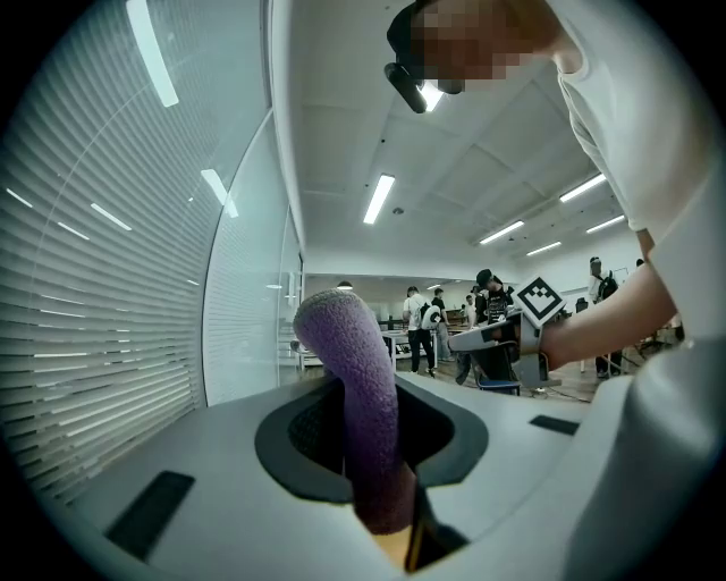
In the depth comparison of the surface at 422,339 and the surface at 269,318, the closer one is the surface at 269,318.
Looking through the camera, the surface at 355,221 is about 4.37 m away.
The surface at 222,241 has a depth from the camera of 0.61 m.
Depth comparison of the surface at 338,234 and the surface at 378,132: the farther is the surface at 338,234.
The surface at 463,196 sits 3.45 m from the camera.
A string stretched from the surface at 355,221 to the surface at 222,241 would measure 4.08 m.
